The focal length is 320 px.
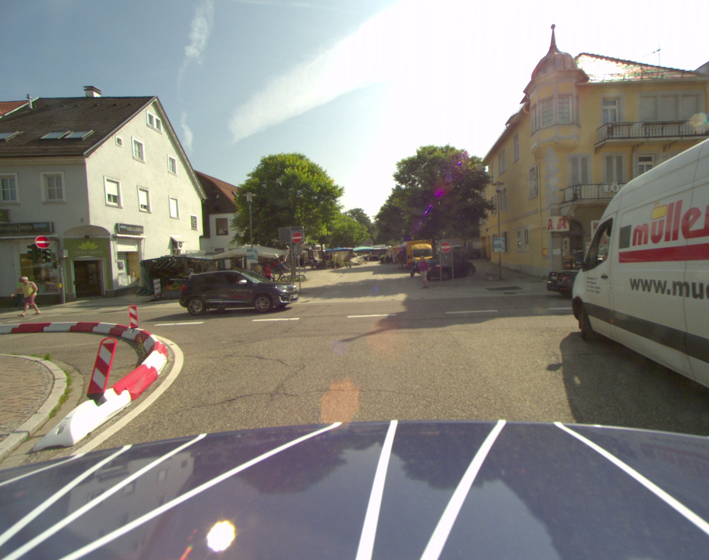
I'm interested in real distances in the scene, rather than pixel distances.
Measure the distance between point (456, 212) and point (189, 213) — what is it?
70.5 feet

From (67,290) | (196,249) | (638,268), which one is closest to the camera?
(638,268)

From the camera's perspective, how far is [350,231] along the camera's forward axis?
133ft

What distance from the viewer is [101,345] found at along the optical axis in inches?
359

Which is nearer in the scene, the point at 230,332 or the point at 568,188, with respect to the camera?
the point at 230,332

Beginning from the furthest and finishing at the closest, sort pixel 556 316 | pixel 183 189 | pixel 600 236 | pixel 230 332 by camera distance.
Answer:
pixel 183 189, pixel 230 332, pixel 556 316, pixel 600 236

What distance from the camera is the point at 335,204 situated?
24.1m

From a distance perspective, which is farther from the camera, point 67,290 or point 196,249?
point 196,249

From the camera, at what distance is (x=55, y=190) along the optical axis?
18467 mm

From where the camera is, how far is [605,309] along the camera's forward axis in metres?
4.27

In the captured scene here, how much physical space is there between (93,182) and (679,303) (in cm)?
2369

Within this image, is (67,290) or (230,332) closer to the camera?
(230,332)

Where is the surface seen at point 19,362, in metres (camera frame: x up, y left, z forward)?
(-1.74, 7.14, 8.05)

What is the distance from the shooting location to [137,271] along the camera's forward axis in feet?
73.1

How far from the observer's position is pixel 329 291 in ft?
63.1

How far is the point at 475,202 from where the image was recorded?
69.6 ft

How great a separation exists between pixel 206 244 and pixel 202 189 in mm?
5503

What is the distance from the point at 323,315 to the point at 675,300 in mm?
9581

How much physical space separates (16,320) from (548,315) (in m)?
20.7

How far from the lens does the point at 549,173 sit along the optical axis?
15.6 m

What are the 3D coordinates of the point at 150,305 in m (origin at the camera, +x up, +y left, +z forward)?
(-1.21, 9.98, 17.53)

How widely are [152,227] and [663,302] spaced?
2650 centimetres

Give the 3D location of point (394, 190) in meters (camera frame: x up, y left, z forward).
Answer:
(6.91, -3.25, 24.00)
